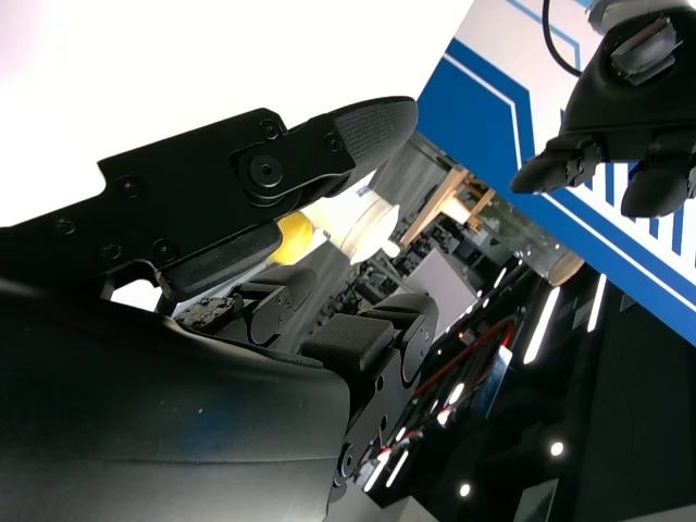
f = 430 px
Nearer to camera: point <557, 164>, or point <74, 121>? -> point <74, 121>
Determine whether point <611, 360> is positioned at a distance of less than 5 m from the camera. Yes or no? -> yes
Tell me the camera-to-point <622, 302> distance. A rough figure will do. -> 4.11 m
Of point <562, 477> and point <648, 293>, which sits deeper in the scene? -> point <562, 477>
